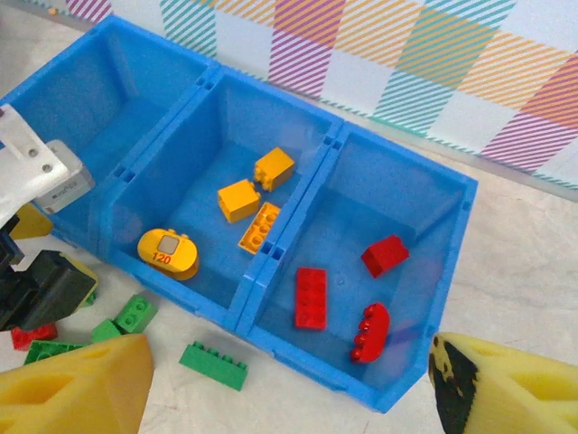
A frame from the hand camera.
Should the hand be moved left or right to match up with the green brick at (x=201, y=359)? left
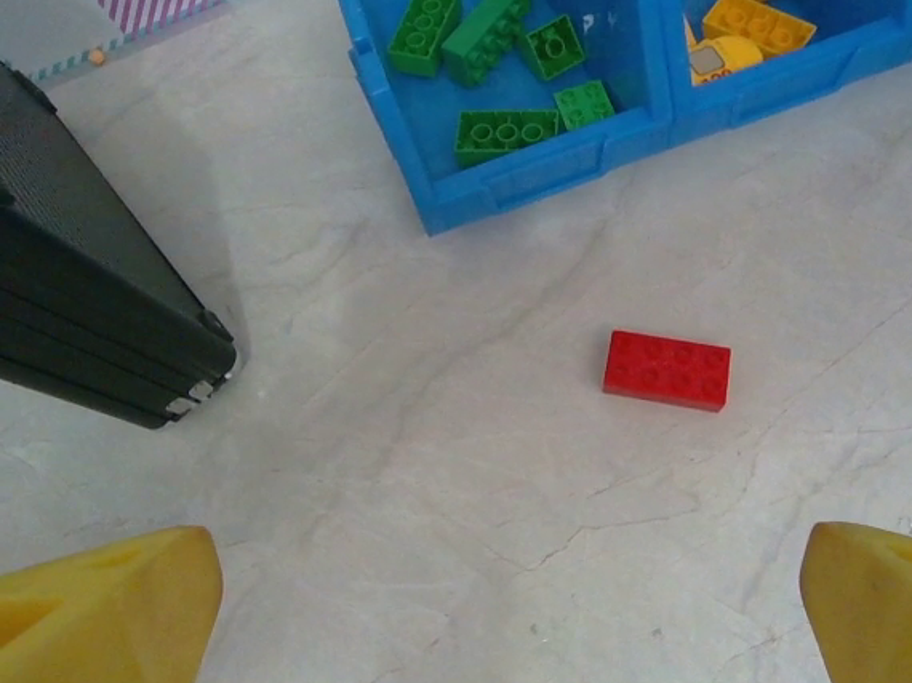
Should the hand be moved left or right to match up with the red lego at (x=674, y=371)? right
